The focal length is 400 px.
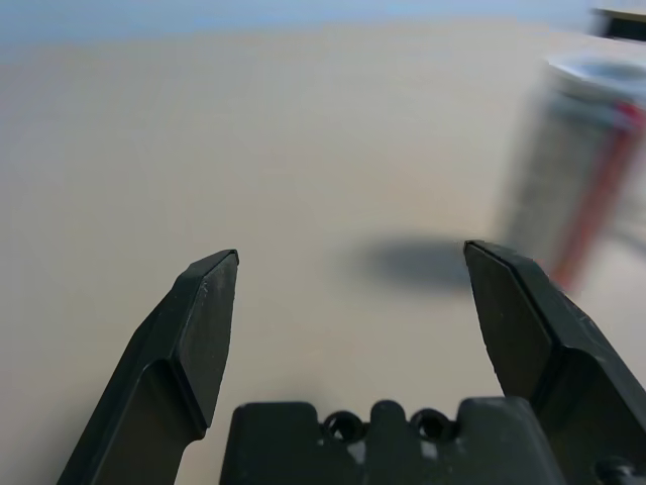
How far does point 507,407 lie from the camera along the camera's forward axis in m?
0.06

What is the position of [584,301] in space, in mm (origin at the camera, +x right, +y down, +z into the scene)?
(148, 33, 226)

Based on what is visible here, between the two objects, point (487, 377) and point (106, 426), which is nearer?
point (106, 426)

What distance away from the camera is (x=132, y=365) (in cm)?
7.5

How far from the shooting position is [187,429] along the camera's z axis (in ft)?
0.28

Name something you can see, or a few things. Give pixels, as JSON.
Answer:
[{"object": "bottle", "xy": [575, 171]}]

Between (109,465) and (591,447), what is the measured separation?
3.16 inches

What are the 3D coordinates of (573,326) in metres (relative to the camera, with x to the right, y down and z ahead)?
(0.049, 0.016, 0.078)

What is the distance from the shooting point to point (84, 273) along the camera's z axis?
228 mm

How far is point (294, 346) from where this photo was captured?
191 millimetres

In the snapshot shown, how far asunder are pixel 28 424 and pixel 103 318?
5.6cm

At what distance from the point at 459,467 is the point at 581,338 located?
38 millimetres

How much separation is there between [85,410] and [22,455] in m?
0.02

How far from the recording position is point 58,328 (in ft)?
0.64

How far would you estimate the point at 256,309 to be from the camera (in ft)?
0.69

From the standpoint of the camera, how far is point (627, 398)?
0.209 ft

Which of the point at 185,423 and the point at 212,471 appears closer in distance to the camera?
the point at 185,423
